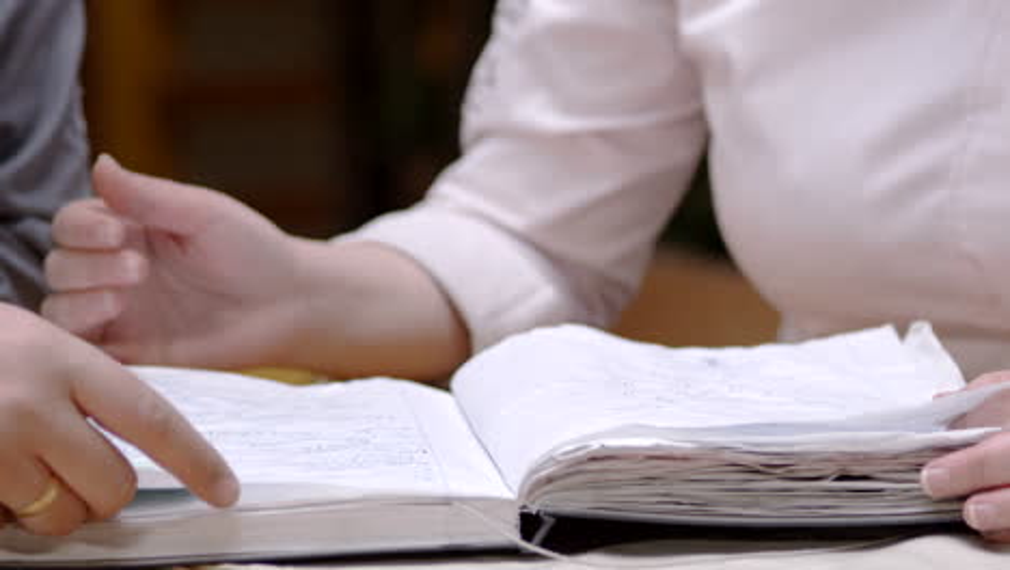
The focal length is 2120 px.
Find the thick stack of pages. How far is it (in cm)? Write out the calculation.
Position in the image: (724, 428)
Endpoints: (473, 419), (987, 432)
Span in the image = √((987 − 473)² + (432 − 419)²) = 514 px
Actual span ≈ 20.0 cm
Depth = focal length × actual span / span in the image = 2120 × 20.0 / 514 = 82.5 cm
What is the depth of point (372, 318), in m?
1.17
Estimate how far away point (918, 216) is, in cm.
104.5
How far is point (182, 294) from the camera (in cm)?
112.9
